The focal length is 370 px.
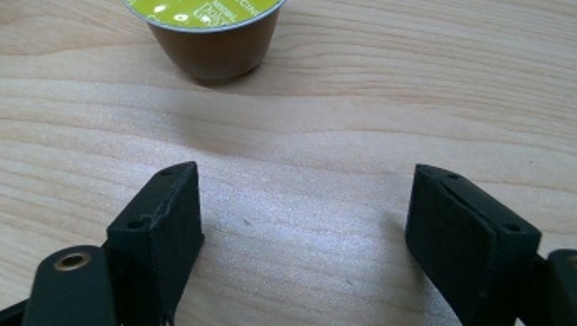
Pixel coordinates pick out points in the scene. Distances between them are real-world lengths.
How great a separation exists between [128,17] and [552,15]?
18.0 centimetres

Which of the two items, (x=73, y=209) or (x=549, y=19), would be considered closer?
(x=73, y=209)

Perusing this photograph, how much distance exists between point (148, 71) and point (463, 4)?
0.446 ft

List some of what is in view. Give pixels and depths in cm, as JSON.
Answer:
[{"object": "coffee capsule", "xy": [206, 15], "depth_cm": 10.0}]

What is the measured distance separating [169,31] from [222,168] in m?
0.043

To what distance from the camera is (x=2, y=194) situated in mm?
109

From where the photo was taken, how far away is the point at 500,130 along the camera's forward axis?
0.424ft

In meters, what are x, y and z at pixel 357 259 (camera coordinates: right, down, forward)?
(0.019, 0.027, 0.103)

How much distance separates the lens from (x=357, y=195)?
0.373 ft

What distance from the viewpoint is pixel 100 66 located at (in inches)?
5.42

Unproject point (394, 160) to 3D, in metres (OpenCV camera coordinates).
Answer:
(0.035, -0.001, 0.121)

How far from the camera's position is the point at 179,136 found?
0.401 feet

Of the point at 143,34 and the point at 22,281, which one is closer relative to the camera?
the point at 22,281

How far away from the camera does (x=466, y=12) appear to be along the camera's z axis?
0.161 m

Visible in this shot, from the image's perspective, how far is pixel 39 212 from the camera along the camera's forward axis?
10.6 centimetres

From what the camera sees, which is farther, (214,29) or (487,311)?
(214,29)

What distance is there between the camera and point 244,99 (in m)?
0.132

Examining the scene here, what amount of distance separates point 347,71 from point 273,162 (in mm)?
49
